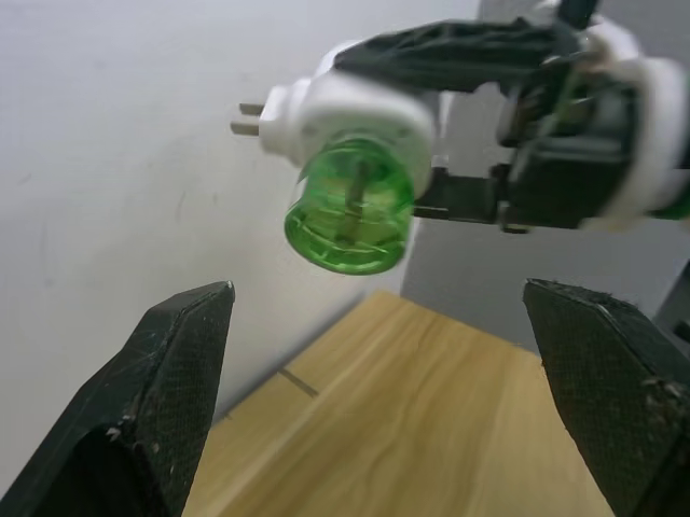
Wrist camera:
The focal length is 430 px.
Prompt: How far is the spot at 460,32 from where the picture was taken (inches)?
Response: Depth: 5.1 in.

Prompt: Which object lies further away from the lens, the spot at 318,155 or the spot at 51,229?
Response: That would be the spot at 51,229.

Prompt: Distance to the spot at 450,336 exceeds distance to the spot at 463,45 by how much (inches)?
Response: I'd say 14.0 in.

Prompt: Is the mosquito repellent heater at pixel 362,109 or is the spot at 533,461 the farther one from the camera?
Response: That's the spot at 533,461.

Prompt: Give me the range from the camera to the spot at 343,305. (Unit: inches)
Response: I'd say 19.5 in.

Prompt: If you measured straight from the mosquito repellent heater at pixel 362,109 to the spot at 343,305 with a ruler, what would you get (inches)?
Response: approx 14.8 in

